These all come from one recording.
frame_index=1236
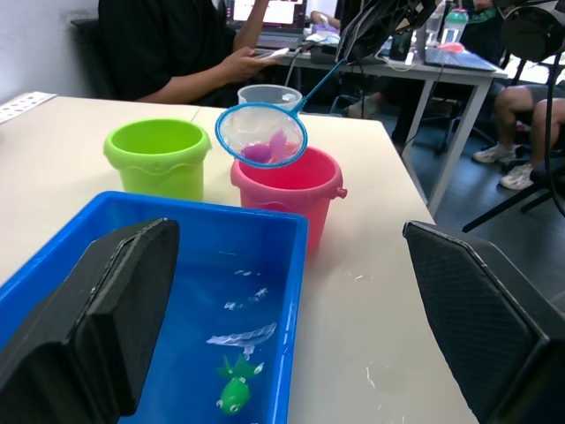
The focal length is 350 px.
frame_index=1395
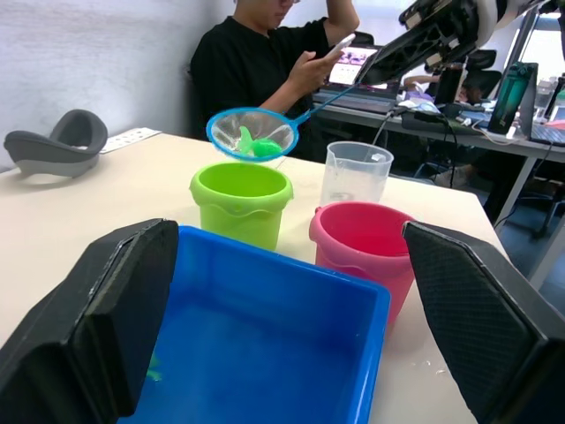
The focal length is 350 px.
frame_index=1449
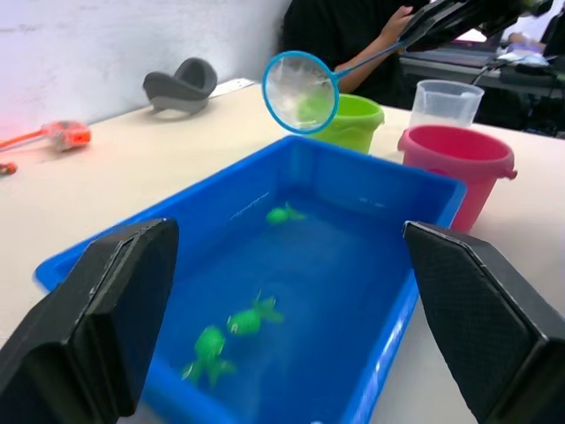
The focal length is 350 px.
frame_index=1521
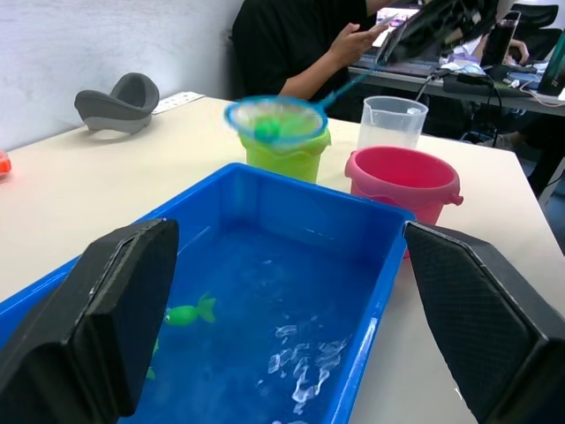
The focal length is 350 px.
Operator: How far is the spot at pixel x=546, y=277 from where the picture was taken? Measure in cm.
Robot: Roughly 36.7 cm.
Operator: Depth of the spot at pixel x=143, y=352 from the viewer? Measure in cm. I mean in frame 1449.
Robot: The camera is 7.2 cm from the spot at pixel x=143, y=352.
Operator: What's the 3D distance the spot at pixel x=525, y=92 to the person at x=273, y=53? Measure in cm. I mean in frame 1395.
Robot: Best guess: 86.5 cm.
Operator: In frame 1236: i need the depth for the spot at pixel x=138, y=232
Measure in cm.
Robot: Close to 7.8 cm.
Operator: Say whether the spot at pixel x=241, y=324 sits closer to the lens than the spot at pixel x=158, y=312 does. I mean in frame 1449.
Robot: no
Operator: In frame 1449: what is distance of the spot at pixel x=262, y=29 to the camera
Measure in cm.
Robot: The spot at pixel x=262, y=29 sits about 106.1 cm away.
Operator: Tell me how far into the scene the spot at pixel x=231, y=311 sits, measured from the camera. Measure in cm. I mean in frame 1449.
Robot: I'd estimate 26.7 cm.
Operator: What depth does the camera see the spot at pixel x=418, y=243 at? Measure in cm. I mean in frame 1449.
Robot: Close to 9.4 cm.
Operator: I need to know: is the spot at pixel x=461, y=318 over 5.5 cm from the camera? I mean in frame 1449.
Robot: yes
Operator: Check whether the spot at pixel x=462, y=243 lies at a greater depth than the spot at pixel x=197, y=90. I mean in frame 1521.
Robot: no
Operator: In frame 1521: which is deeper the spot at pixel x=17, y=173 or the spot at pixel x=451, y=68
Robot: That would be the spot at pixel x=451, y=68.
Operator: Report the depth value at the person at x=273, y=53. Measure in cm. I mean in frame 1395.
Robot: The person at x=273, y=53 sits about 104.3 cm away.
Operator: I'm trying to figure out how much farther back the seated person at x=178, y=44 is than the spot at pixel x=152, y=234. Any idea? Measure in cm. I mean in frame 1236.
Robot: Just about 86.0 cm.
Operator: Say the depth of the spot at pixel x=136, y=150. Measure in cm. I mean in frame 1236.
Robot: 44.4 cm from the camera.
